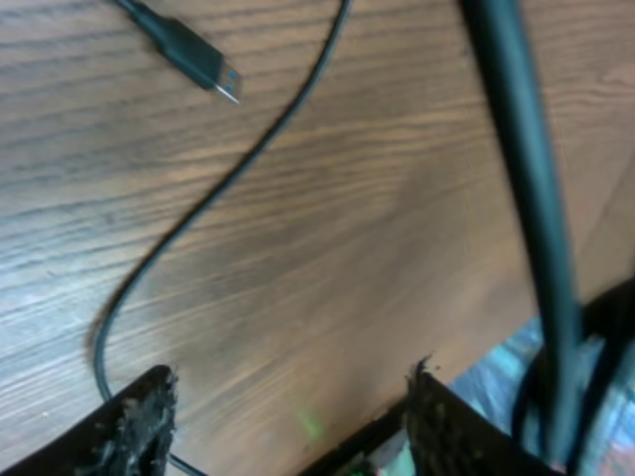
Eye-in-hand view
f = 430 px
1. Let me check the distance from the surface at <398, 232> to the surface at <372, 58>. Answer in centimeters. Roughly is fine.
14 centimeters
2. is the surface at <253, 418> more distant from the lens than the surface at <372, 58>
yep
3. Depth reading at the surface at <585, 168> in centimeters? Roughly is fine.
54 centimeters
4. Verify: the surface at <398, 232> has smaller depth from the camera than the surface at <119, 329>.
nope
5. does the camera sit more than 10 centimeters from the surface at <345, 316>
yep
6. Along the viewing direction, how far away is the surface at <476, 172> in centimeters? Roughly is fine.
36 centimeters
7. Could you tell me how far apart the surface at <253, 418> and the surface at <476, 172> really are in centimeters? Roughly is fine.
26 centimeters
